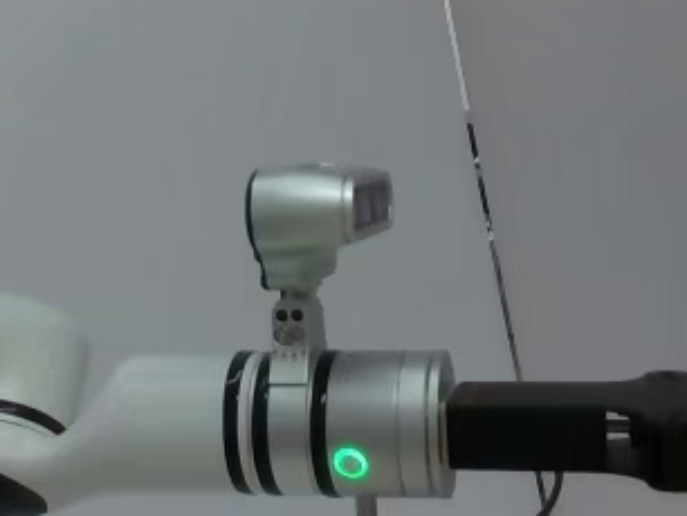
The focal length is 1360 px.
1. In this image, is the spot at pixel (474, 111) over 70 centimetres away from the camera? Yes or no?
yes
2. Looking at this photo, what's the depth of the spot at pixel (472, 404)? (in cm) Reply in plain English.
Estimated at 52.4 centimetres.
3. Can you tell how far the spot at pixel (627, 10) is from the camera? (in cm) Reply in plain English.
Close to 83.9 centimetres.
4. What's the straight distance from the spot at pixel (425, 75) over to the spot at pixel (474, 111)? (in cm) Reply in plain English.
approx 4.6 centimetres
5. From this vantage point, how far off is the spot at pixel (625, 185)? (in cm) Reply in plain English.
That's 87.3 centimetres.
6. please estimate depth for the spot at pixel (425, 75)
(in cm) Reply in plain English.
About 100.1 centimetres.
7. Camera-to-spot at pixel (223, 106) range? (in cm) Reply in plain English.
Depth: 94.2 centimetres.
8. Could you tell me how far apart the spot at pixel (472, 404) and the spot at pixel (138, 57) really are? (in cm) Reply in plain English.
About 47.9 centimetres, straight-line.
